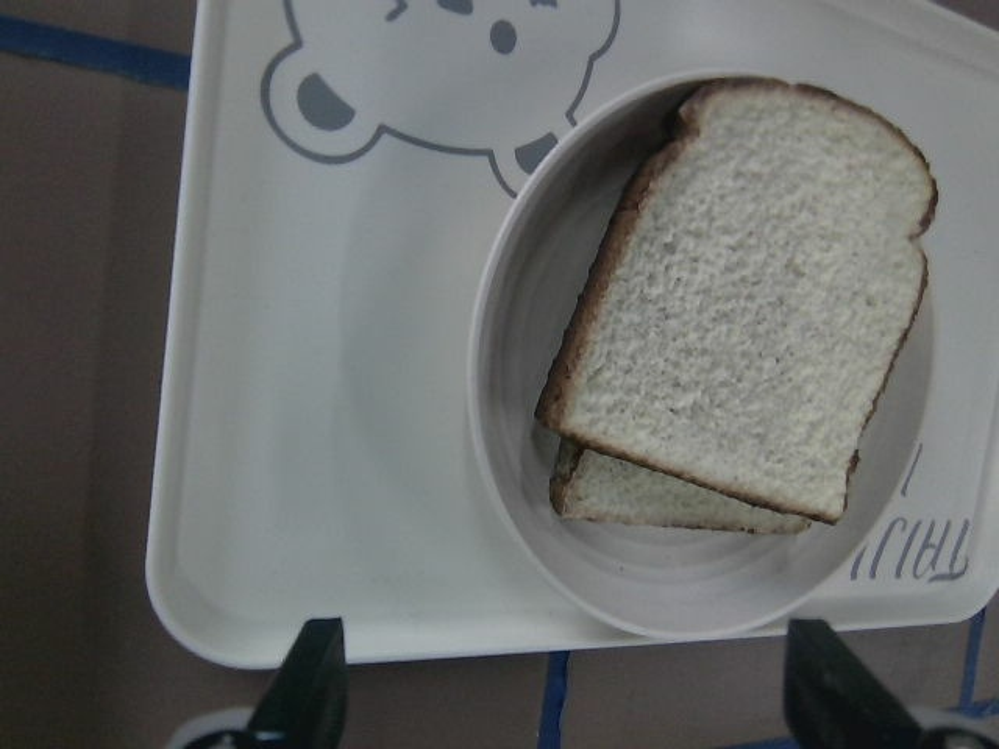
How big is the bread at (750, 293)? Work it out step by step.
Real size ≈ 12.7 cm
Edges: (682, 478), (825, 90)
Apparent size = √((825 - 682)² + (478 - 90)²) = 414 px
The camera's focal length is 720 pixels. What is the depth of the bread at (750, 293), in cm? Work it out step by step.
Depth = focal length · real size / apparent size = 720 · 12.7 / 414 = 22.1 cm
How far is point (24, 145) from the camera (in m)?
0.188
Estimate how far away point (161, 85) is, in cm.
19.9
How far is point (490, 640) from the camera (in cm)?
24.7
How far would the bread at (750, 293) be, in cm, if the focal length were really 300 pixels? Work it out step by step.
Depth = focal length · real size / apparent size = 300 · 12.7 / 414 = 9.2 cm
